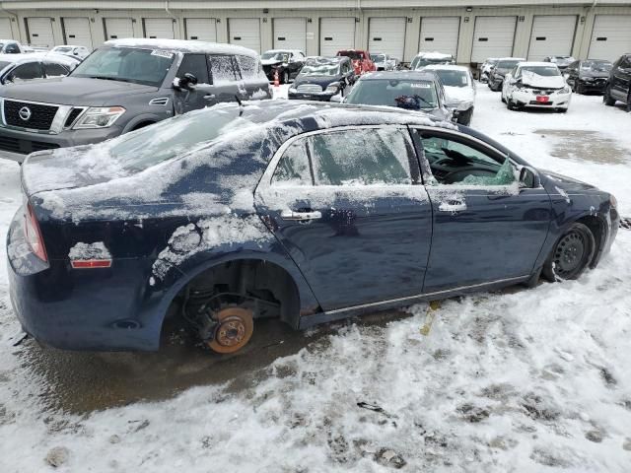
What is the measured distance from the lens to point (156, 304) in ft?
8.83

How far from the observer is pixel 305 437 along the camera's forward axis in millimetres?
2572

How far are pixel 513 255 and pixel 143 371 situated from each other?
2791 mm

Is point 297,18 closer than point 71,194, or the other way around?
point 71,194

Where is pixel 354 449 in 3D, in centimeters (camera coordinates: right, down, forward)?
(20, 107, 250)

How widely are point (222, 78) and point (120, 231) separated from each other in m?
5.92

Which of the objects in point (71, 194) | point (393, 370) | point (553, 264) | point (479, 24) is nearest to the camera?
point (71, 194)

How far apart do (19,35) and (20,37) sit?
0.23 meters

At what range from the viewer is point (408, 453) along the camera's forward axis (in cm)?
249

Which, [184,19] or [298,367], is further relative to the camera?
[184,19]

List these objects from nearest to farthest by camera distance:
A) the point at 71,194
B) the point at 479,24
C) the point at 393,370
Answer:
1. the point at 71,194
2. the point at 393,370
3. the point at 479,24

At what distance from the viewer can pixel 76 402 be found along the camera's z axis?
2.78 m

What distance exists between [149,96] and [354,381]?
16.5 feet

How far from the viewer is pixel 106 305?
2.61 m

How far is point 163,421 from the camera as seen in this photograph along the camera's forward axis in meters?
2.66

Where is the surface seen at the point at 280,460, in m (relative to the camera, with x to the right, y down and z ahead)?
(-0.17, 1.09, 2.42)

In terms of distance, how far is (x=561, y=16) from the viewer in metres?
32.4

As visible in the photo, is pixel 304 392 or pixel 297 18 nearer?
pixel 304 392

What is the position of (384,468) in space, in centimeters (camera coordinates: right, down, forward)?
(33, 112, 239)

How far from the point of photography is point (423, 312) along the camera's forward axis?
3.83 m

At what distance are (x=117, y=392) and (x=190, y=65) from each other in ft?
18.5

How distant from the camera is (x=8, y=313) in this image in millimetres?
3631

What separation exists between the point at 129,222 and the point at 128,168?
0.58 meters
